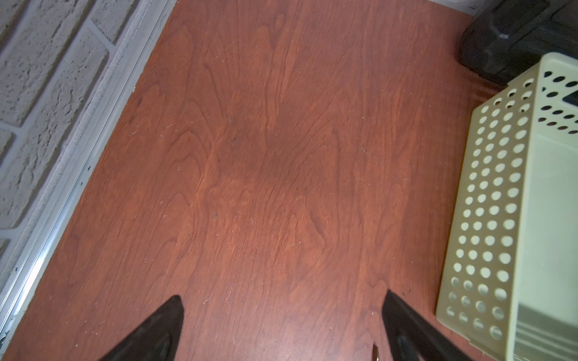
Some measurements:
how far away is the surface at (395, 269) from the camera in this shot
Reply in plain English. Somewhere near 0.25 m.
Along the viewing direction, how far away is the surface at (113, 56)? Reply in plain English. That's 0.31 m.
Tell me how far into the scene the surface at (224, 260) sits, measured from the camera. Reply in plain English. Around 0.23 m.
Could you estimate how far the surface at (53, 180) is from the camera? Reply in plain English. About 0.27 m from the camera.
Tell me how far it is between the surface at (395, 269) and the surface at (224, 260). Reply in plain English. ~0.20 m
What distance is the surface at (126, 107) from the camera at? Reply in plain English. Roughly 0.26 m.
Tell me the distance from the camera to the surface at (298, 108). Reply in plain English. The surface at (298, 108) sits about 0.28 m away.
